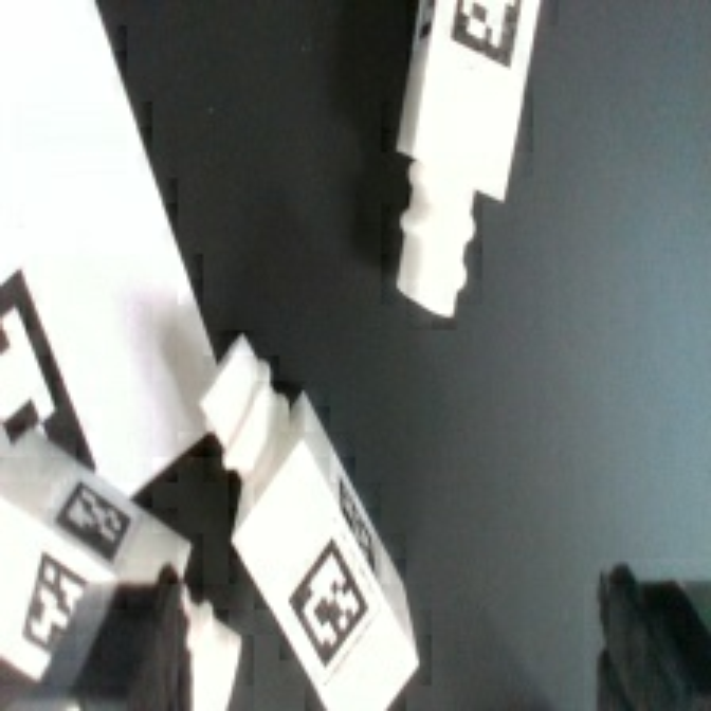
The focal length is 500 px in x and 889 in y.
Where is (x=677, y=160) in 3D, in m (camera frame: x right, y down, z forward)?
(0.123, -0.041, 0.195)

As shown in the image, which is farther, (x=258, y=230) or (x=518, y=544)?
(x=518, y=544)

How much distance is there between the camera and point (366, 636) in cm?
17.5

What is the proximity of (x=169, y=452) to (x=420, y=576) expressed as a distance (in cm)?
10.3

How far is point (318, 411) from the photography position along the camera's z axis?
0.637 ft

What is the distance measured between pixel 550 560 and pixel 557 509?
1.3 centimetres

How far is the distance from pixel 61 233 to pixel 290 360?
0.083m

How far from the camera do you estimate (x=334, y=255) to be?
0.187 m

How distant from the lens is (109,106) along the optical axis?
0.172 meters

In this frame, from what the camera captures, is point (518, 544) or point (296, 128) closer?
point (296, 128)

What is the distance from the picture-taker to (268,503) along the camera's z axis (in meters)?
0.165

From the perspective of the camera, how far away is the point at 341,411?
0.195 meters

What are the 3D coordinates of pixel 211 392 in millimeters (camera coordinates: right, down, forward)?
(-50, 8, 169)

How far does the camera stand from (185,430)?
0.190 m

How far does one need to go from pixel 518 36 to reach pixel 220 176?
10.3 centimetres

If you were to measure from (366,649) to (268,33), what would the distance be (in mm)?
126

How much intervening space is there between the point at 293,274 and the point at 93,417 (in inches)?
3.12

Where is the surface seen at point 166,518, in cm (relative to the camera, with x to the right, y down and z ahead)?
(-7.5, 3.7, 19.4)

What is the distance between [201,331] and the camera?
0.186 meters

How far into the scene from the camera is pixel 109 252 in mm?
179
